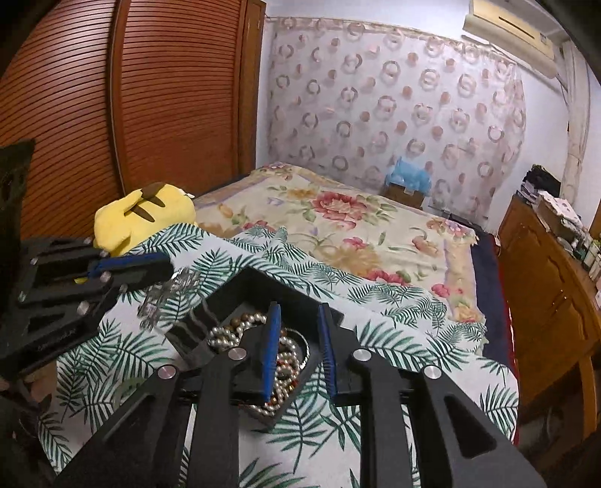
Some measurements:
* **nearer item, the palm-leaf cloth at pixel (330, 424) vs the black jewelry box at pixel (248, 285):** The palm-leaf cloth
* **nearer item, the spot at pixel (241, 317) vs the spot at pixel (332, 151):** The spot at pixel (241, 317)
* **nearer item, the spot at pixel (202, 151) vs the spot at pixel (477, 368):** The spot at pixel (477, 368)
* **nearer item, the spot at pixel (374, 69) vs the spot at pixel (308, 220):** The spot at pixel (308, 220)
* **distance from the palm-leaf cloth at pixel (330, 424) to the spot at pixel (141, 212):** 719 mm
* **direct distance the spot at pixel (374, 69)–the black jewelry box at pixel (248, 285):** 1973 mm
